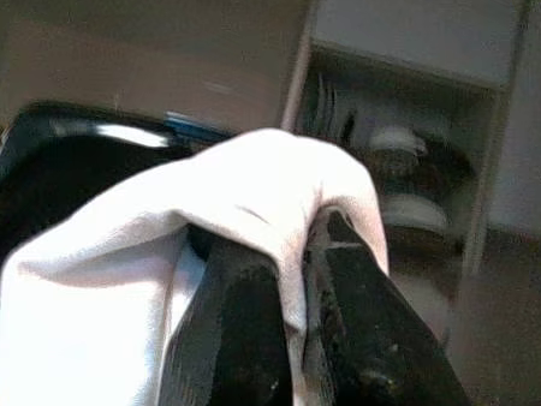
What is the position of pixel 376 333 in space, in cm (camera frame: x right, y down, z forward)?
(1.3, 1.7, 6.3)

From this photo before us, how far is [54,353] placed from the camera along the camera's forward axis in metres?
0.085

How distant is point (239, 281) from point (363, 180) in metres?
0.051

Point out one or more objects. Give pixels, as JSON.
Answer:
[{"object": "dish cabinet", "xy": [398, 168]}]

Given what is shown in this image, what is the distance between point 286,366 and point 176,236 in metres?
0.037

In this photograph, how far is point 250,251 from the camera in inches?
2.96

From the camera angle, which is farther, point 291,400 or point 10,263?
point 10,263

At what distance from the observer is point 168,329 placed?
3.48 inches

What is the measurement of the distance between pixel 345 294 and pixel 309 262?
0.48 inches

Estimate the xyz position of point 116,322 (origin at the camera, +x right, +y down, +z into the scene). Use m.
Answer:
(-0.028, 0.022, 0.088)

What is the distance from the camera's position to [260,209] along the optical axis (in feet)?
0.269

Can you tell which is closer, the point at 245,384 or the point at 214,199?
the point at 245,384

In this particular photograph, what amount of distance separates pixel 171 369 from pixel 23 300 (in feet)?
0.130

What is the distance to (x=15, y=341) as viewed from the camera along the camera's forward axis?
0.084 metres

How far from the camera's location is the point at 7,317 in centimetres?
8.6

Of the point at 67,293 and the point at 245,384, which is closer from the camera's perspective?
the point at 245,384

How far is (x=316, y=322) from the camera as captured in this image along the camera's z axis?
72 mm

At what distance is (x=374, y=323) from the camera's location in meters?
0.064
